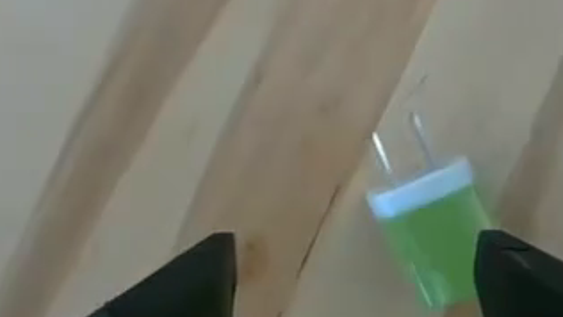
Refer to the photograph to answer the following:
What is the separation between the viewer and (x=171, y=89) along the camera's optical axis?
0.603 ft

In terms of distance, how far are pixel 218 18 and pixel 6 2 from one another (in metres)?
0.068

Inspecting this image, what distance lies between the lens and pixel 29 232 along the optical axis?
0.610ft

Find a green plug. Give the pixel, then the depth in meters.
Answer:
[432, 235], 0.155 meters

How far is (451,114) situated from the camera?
179mm

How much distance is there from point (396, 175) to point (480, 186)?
0.026m

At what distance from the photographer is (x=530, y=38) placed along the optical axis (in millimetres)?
178

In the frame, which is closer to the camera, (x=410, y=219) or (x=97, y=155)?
(x=410, y=219)

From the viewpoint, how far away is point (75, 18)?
18.6 centimetres

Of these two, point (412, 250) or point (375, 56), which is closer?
point (412, 250)

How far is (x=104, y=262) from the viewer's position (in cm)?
18.5

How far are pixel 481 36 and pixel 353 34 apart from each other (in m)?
0.040

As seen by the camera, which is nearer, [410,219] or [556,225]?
[410,219]

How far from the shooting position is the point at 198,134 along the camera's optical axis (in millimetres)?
183

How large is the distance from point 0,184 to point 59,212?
0.069ft

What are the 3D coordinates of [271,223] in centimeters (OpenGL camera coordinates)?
(-0.3, -2.0, -18.2)

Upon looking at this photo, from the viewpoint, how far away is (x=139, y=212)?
184 millimetres

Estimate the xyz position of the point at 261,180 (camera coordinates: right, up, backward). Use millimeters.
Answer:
(-6, -7, -182)
